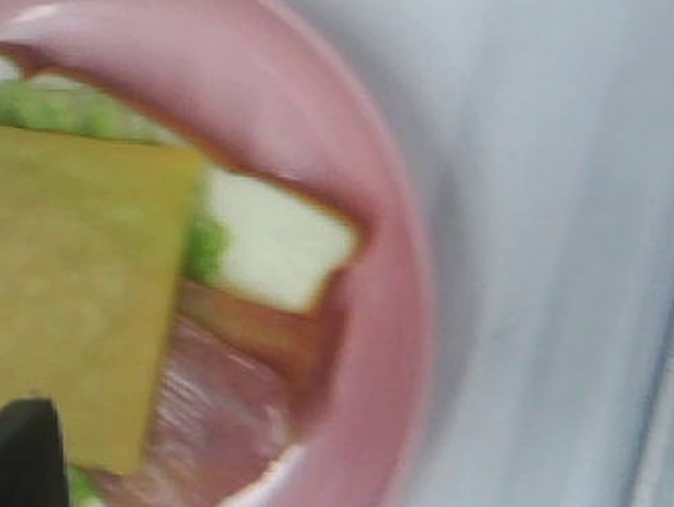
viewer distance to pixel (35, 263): 26 cm
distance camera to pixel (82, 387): 26 cm
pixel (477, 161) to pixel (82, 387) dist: 12 cm
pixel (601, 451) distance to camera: 28 cm
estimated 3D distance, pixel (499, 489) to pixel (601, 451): 3 cm
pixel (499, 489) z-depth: 28 cm
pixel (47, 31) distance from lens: 28 cm
